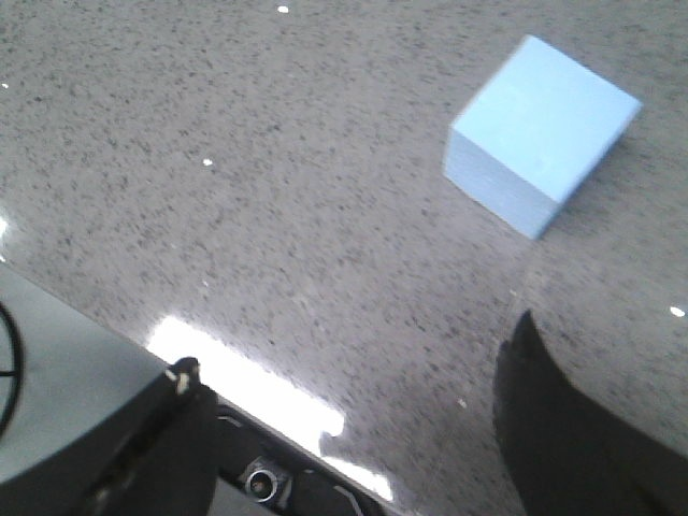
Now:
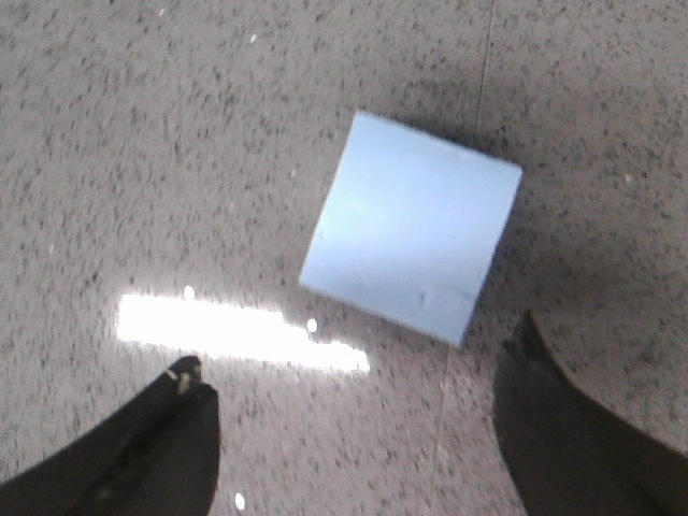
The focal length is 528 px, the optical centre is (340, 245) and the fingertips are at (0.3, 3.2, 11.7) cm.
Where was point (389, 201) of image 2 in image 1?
[536, 95]
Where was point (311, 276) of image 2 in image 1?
[464, 127]
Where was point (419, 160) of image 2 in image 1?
[566, 76]
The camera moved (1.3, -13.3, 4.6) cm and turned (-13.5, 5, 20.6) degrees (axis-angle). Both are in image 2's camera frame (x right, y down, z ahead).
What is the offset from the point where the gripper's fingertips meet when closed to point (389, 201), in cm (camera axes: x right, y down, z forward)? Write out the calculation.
Same point in image 1: (536, 95)
Lens distortion: small
Corrected for the turn = (536, 95) rotated by (13.5, -5, -20.6) degrees = (412, -103)
Shift in y = -103 - 201 = -304 px
Pixels from centre = -103 - 245 = -348 px
Depth = (focal length * move down - pixels from centre * move ahead) / shift = (528 * (-13.3) - (-348) * 4.6) / (-304) = (-7022.4 - (-1600.8)) / (-304) = -5421.6 / (-304) = 17.8 cm
Right of the camera = (x - centre x) * depth / focal length = (389 - 340) * 17.8 / 528 = 1.7 cm
Down from the camera = (y - centre y) * depth / focal length = (201 - 245) * 17.8 / 528 = -1.5 cm
Offset = (right, down, depth) - fingertips = (1.7, -1.5, 17.8) - (0.3, 3.2, 11.7) = (1.4, -4.7, 6.1) cm
Would the fingertips close on that exact spot? no
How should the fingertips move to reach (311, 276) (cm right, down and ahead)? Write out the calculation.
Same point in image 1: (464, 127)
Lens distortion: small
Corrected for the turn = (464, 127) rotated by (13.5, -5, -20.6) degrees = (350, -41)
Shift in y = -41 - 276 = -317 px
Pixels from centre = -41 - 245 = -286 px
Depth = (focal length * move down - pixels from centre * move ahead) / shift = (528 * (-13.3) - (-286) * 4.6) / (-317) = (-7022.4 - (-1315.6)) / (-317) = -5706.8 / (-317) = 18.0 cm
Right of the camera = (x - centre x) * depth / focal length = (311 - 340) * 18.0 / 528 = -1.0 cm
Down from the camera = (y - centre y) * depth / focal length = (276 - 245) * 18.0 / 528 = 1.1 cm
Offset = (right, down, depth) - fingertips = (-1.0, 1.1, 18.0) - (0.3, 3.2, 11.7) = (-1.3, -2.1, 6.3) cm
Would the fingertips close on that exact spot? no
